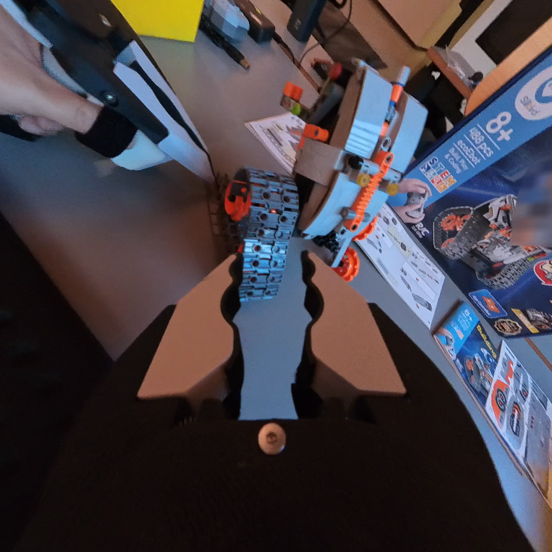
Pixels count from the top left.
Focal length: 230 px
how far away is point (508, 456) from the camera in this shot
Measure in cm. Reply in plain English. -> Point (508, 456) sits about 28.5 cm away.
how far away is point (52, 6) from the camera in this shot
Measure in cm. Reply in plain English. -> Point (52, 6) sits about 11.1 cm away.
how far away is point (415, 367) from the camera in this shot
Measure in cm. Reply in plain English. -> Point (415, 367) sits about 6.9 cm away.
how far away is point (76, 403) from the camera in this shot
Measure in cm. Reply in plain English. -> Point (76, 403) sits about 12.1 cm away.
